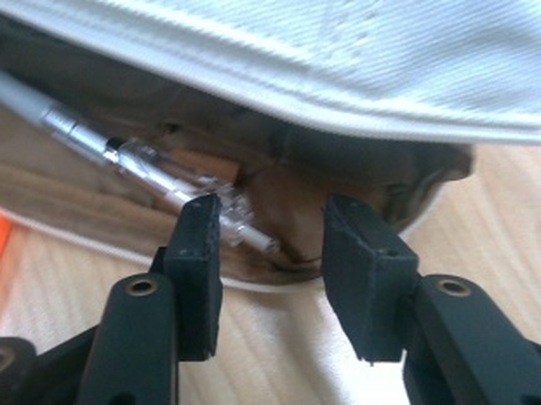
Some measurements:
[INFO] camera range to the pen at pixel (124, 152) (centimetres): 9.9
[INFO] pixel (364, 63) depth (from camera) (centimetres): 7.3
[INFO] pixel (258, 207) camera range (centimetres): 10.1
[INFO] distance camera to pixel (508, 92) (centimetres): 7.3
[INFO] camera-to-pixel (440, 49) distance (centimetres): 7.1
